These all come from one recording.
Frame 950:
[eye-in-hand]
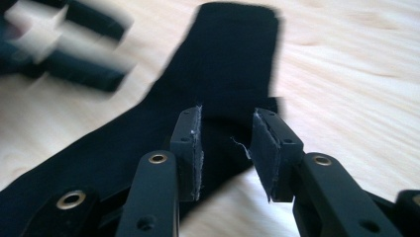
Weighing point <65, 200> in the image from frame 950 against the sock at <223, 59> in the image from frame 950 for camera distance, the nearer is point <65, 200> in the image from frame 950.
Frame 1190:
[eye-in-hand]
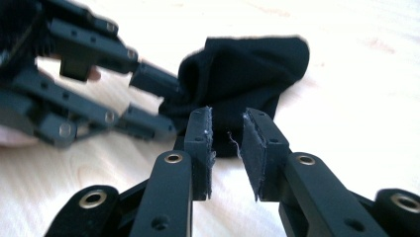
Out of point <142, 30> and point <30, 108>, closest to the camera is point <30, 108>.
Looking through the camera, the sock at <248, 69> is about 15.1 cm away.
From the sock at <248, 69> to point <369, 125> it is 11.2 cm.
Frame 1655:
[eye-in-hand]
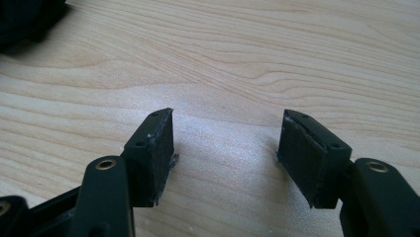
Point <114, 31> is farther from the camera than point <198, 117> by 3.5 cm.
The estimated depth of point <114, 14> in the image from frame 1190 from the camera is 30.6 cm.
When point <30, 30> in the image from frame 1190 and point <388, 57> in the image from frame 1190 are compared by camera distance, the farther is point <388, 57> in the image from frame 1190.
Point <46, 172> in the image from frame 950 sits 11.3 cm from the camera.
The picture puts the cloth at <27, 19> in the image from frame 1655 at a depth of 12.9 cm.
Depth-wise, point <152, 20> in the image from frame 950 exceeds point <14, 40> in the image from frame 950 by 12.2 cm.
